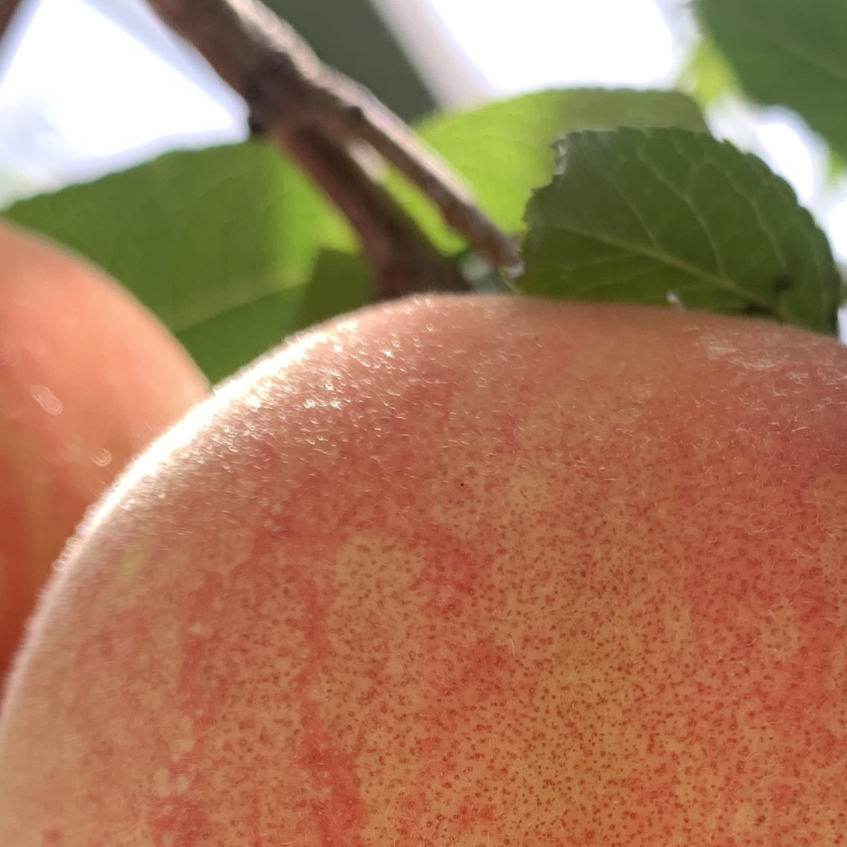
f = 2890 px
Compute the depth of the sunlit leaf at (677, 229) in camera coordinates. 202 mm
